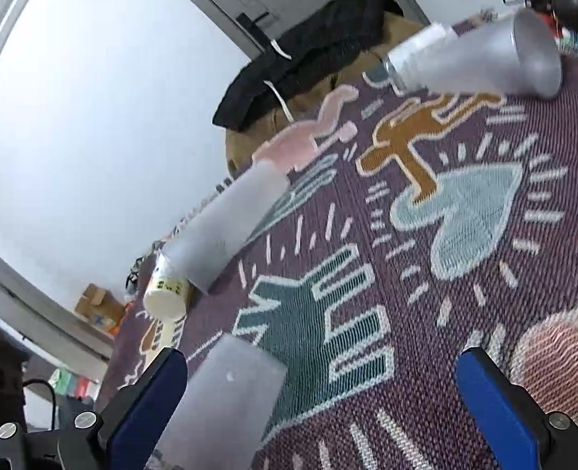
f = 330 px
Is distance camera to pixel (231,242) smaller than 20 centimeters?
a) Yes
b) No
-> b)
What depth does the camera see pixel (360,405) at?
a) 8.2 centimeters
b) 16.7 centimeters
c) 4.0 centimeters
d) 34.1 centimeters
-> b)
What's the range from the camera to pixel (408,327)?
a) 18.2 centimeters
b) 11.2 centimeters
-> a)
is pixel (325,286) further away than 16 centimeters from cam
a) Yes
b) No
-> a)
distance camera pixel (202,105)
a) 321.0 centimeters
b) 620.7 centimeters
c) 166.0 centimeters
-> c)
